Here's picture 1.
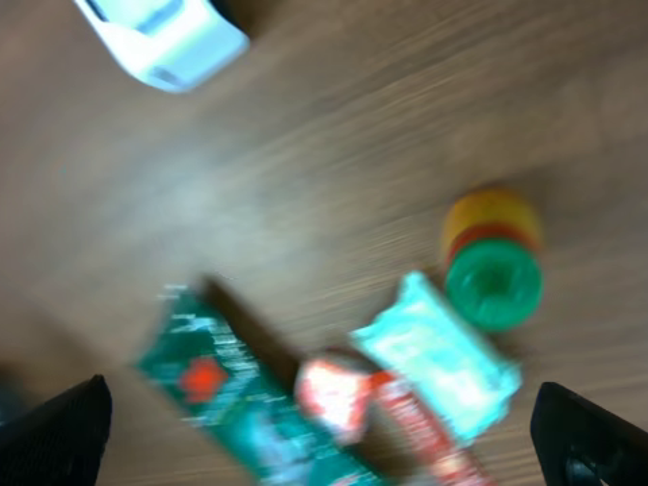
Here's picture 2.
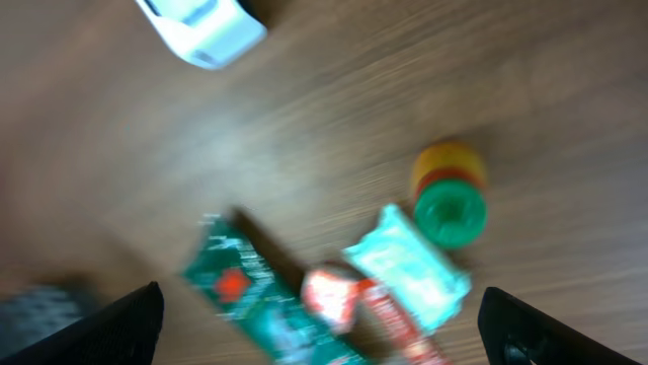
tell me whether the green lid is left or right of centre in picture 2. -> Right.
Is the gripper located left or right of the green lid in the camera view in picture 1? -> Left.
